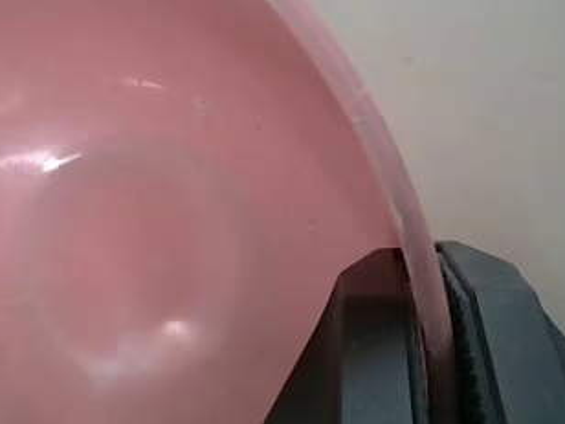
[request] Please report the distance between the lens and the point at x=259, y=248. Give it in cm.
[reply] About 11.6 centimetres.
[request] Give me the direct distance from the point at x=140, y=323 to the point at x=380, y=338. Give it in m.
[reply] About 0.072 metres, straight-line.
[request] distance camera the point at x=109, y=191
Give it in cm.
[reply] 13.0 centimetres, roughly.
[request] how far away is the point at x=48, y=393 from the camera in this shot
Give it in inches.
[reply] 5.3 inches.
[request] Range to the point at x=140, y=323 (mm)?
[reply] Looks like 131 millimetres.
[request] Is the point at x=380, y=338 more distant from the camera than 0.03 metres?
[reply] yes
